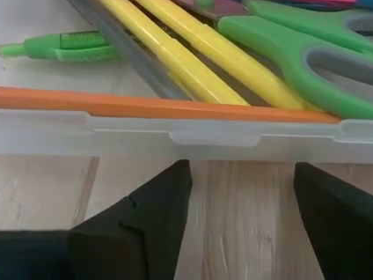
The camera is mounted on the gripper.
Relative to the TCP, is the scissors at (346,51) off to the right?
Yep
